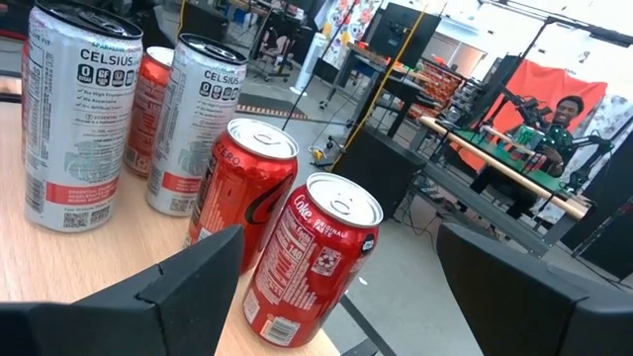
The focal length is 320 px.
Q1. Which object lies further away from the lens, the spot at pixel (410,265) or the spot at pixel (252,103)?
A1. In terms of distance to the camera, between the spot at pixel (410,265) and the spot at pixel (252,103) the larger belongs to the spot at pixel (252,103).

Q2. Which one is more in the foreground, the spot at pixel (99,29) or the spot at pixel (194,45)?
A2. Looking at the spot at pixel (99,29) and the spot at pixel (194,45), what sits nearer the lens is the spot at pixel (99,29).

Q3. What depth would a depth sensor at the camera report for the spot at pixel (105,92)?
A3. The camera is separated from the spot at pixel (105,92) by 0.182 metres.

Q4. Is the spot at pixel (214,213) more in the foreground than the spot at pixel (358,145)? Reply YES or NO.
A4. YES

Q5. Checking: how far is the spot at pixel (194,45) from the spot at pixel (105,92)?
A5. The spot at pixel (194,45) and the spot at pixel (105,92) sit about 0.070 metres from each other.

